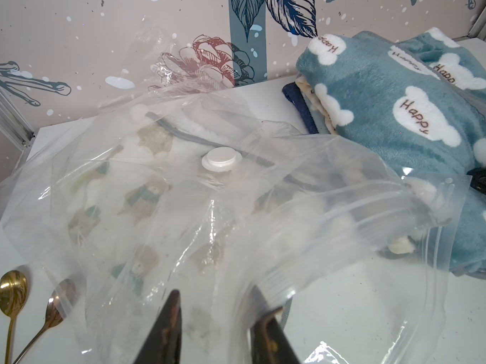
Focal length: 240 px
Input: How far ahead, along the approach direction, is the round white valve cap at pixel [212, 161] from the gripper fingers? Roughly is fine. Don't use digits.
Output: Eleven inches.
